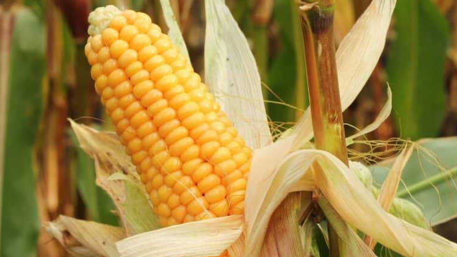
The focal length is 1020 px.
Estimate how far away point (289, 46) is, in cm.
117.5
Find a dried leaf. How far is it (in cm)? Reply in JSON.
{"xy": [87, 239], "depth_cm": 64.7}
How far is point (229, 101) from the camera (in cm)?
67.2
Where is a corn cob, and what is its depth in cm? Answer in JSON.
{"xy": [166, 119], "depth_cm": 59.8}
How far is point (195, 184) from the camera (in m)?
0.60
